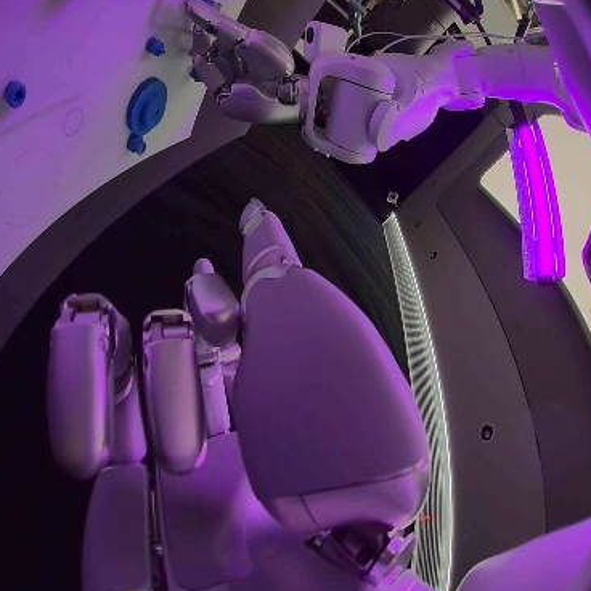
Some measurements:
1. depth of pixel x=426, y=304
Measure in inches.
In this image, the depth of pixel x=426, y=304 is roughly 74.1 inches.
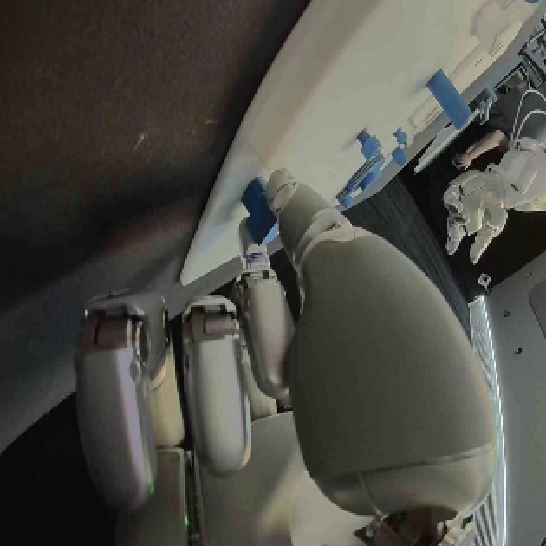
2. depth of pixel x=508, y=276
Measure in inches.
In this image, the depth of pixel x=508, y=276 is roughly 78.5 inches.
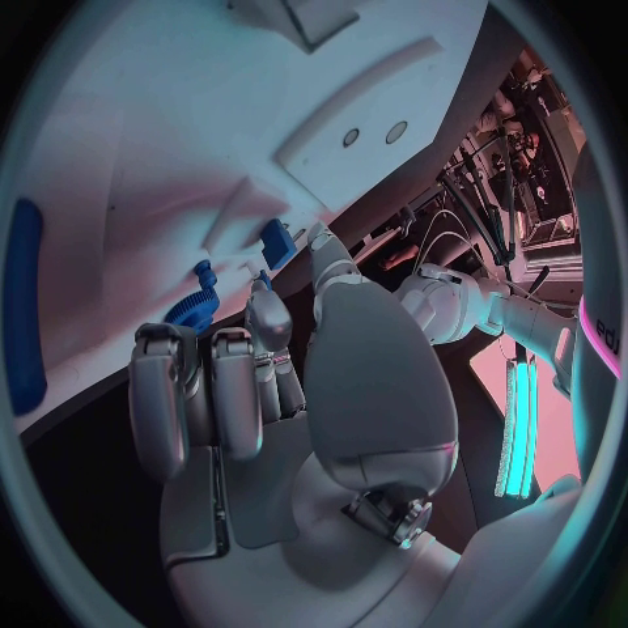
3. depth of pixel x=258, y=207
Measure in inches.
In this image, the depth of pixel x=258, y=207 is roughly 3.8 inches.
